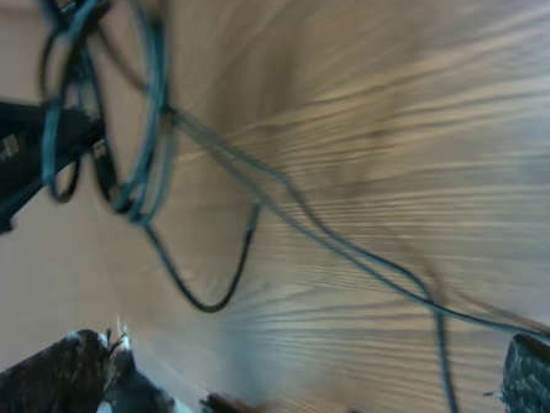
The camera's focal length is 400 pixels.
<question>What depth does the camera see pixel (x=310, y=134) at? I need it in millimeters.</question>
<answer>336 millimeters</answer>
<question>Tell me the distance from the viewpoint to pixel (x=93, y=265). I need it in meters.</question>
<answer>0.96 meters</answer>
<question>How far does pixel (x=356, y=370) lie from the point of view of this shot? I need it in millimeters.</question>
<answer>351 millimeters</answer>
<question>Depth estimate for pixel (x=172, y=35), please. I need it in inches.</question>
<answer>19 inches</answer>
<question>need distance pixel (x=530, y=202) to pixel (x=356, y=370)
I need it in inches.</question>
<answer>9 inches</answer>
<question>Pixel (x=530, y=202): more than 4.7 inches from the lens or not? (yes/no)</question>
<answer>yes</answer>
